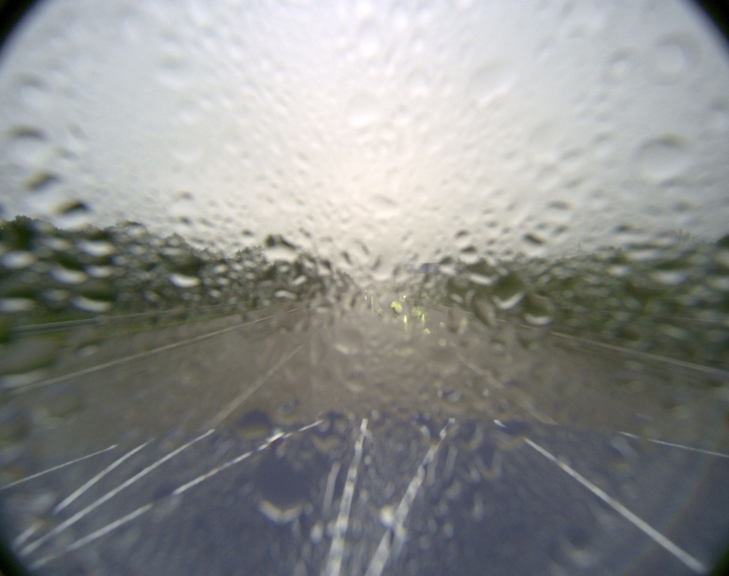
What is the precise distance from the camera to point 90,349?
8.01m

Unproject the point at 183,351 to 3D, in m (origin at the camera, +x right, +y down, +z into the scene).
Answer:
(-5.26, 1.74, 7.37)

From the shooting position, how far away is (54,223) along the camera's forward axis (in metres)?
60.3

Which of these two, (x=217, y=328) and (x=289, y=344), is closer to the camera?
(x=289, y=344)

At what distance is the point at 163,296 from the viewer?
4209 centimetres

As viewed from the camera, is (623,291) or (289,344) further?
(623,291)

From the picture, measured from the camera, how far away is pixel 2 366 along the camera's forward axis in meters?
6.38

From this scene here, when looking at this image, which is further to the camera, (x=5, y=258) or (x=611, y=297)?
(x=5, y=258)

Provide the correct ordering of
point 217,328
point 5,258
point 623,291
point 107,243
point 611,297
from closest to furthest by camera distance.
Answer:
point 611,297 < point 623,291 < point 217,328 < point 5,258 < point 107,243

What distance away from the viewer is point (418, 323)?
11298 millimetres

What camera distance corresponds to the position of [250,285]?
32.8 m

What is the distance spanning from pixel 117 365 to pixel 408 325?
9.03m

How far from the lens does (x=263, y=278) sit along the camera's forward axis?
110ft

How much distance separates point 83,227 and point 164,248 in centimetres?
4599

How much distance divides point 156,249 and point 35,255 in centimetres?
1225

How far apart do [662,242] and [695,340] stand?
107 meters

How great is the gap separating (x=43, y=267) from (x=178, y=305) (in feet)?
60.1

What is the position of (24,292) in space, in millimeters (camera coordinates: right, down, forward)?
(-39709, 228, 29789)

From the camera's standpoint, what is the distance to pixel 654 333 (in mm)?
5918

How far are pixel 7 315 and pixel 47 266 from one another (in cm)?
701

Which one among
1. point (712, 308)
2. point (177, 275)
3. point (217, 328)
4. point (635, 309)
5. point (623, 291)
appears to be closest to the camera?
point (712, 308)

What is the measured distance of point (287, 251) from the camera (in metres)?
54.8

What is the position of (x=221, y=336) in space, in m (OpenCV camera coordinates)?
(-5.41, 1.71, 9.60)
